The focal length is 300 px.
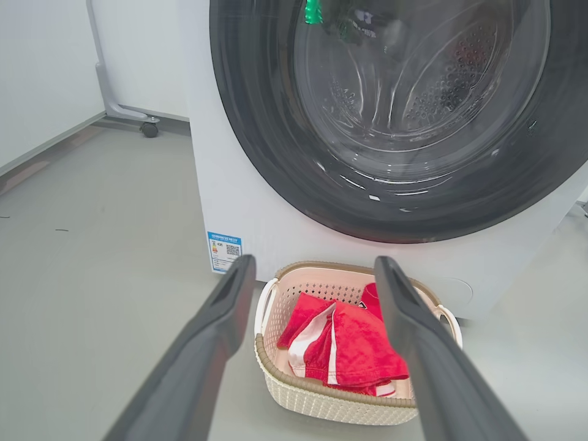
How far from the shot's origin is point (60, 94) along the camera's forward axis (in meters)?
0.807

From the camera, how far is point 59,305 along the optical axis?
0.506m

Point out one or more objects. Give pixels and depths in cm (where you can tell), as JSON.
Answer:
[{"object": "white washing machine", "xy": [234, 201]}, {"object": "white wall", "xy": [2, 92], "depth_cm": 66.9}, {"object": "washing machine door", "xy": [577, 122], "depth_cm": 27.1}]

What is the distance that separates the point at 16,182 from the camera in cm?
68.9

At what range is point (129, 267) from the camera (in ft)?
1.889

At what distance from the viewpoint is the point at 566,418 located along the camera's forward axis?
41.3 cm

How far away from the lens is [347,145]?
14.94 inches

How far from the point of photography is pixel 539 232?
14.67 inches

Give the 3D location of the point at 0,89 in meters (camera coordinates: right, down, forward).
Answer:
(-0.643, -0.288, 0.664)

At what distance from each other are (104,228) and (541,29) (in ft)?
2.477

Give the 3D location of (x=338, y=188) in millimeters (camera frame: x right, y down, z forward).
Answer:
(57, -40, 379)

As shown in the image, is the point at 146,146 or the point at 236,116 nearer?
the point at 236,116

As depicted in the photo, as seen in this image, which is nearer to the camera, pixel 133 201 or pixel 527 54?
pixel 527 54

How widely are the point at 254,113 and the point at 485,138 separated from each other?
0.264m

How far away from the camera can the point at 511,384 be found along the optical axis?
0.447 meters

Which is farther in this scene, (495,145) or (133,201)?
(133,201)

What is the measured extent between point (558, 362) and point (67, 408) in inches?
30.16

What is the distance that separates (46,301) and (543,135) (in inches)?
28.99
